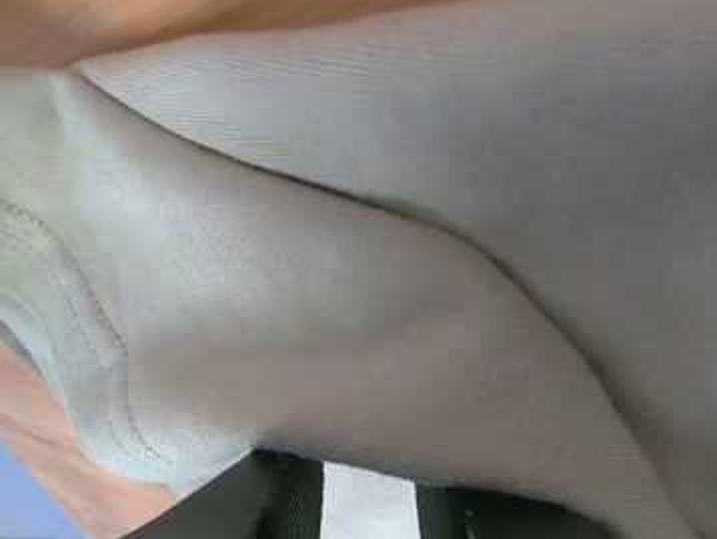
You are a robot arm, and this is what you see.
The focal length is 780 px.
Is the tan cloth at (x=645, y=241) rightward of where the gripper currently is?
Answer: Yes
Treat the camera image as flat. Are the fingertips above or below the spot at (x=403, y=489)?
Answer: Above
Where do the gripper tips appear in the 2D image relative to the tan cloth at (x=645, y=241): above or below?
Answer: Below
